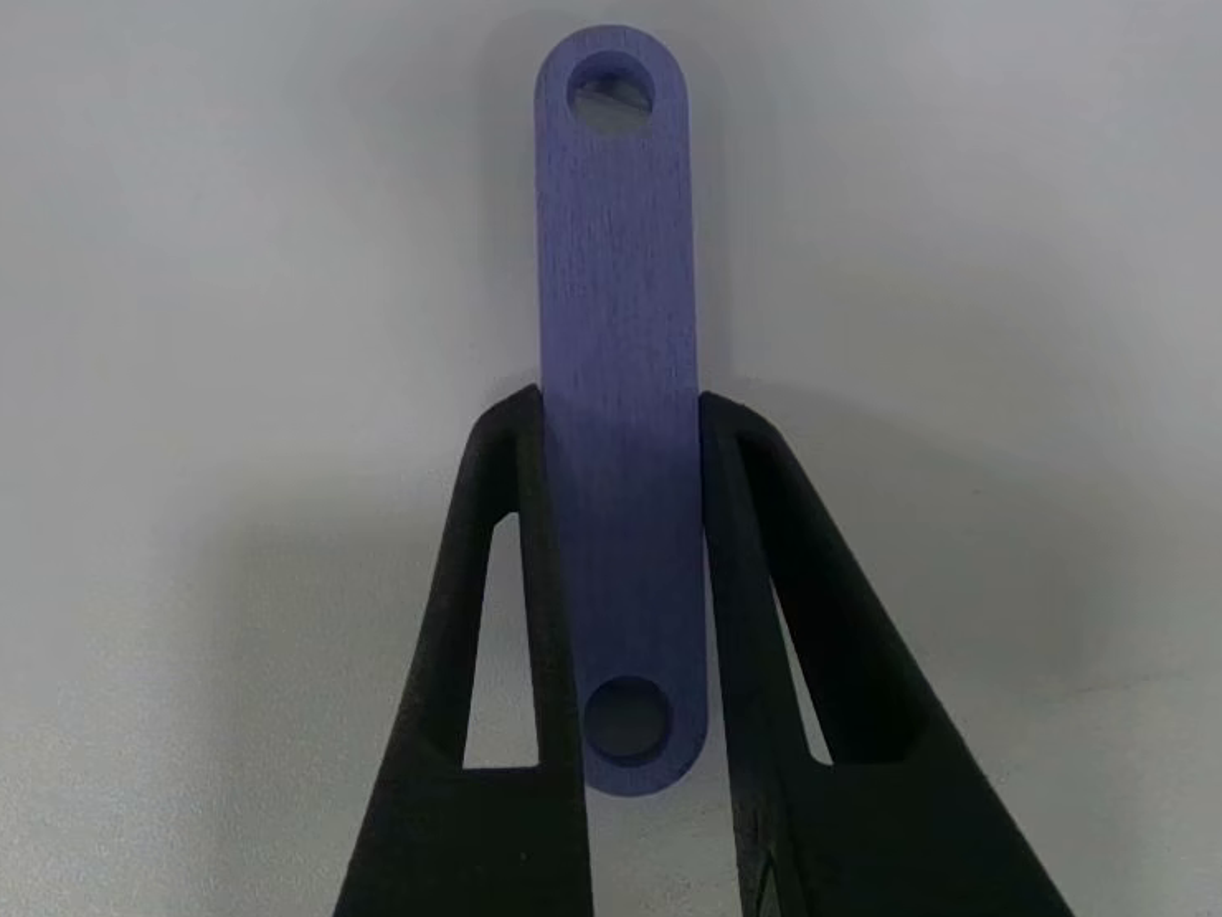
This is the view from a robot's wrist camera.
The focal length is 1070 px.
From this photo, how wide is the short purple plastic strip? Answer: Around 1.6 centimetres, I'd say.
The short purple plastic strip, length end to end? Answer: Best guess, 8.2 centimetres.
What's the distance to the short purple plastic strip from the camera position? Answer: About 11.3 centimetres from the camera.
